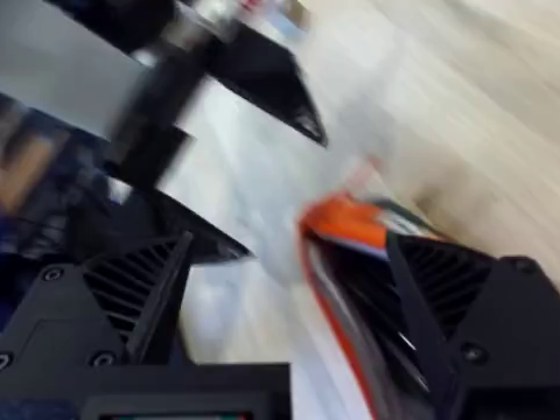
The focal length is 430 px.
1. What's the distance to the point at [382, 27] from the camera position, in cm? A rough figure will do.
40 cm or so.
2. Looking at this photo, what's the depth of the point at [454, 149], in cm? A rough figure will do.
Around 32 cm.
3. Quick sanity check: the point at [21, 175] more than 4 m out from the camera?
No.
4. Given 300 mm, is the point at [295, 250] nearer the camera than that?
No.
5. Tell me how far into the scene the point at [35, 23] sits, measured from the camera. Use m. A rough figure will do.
I'd estimate 0.23 m.
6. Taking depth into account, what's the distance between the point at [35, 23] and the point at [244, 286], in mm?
Best guess: 287 mm.
